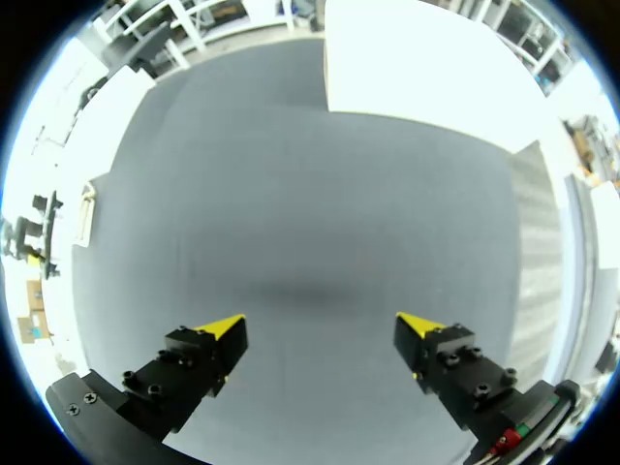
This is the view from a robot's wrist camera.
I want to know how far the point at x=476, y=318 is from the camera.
about 8.5 inches
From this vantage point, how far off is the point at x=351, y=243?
about 9.5 inches
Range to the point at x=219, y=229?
about 10.1 inches
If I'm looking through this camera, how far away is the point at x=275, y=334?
about 9.2 inches
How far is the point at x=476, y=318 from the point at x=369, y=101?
about 13.6 inches
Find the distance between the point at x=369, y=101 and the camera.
about 9.4 inches
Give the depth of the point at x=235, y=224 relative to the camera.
about 10.0 inches
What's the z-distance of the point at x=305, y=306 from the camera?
about 9.3 inches
